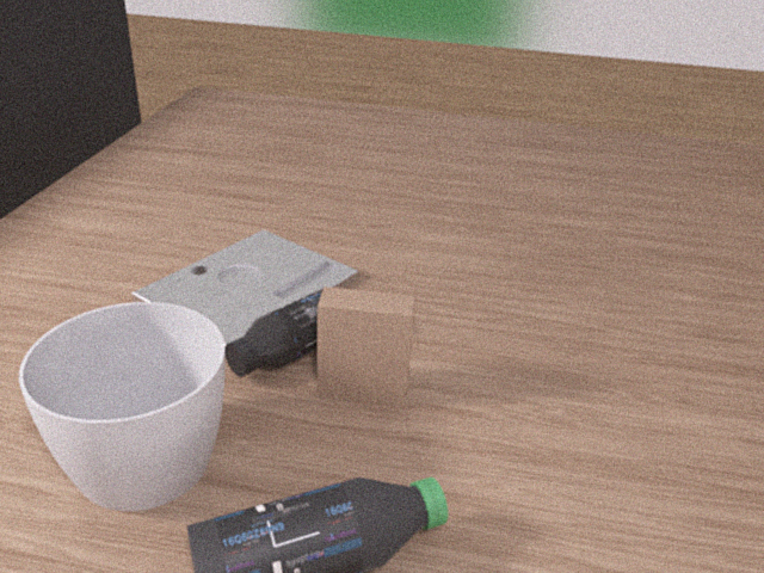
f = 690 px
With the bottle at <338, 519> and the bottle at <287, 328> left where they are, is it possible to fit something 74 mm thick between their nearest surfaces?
yes
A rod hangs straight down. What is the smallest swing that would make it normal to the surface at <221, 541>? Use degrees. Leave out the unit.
8
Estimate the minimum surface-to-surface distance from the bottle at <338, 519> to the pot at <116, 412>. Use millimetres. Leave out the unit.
45
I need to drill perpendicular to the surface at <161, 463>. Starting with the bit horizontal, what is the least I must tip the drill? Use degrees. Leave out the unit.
10
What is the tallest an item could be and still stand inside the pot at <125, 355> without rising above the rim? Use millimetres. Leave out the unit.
92
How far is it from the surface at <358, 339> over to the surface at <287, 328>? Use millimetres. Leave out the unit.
74
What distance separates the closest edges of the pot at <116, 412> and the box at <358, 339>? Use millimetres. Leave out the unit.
77
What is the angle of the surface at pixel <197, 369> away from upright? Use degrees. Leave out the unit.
10
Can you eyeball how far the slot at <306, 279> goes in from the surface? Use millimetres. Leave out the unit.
5
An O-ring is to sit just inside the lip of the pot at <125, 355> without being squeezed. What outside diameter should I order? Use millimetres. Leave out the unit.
120
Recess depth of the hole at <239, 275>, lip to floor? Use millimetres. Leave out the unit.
3
